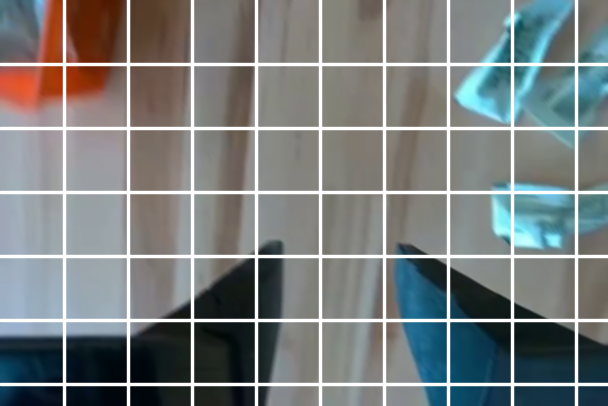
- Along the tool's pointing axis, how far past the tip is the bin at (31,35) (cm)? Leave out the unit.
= 12.7
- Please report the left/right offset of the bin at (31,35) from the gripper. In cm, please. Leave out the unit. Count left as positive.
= 16.3
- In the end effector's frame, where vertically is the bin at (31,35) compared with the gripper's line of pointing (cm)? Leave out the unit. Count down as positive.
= -6.9
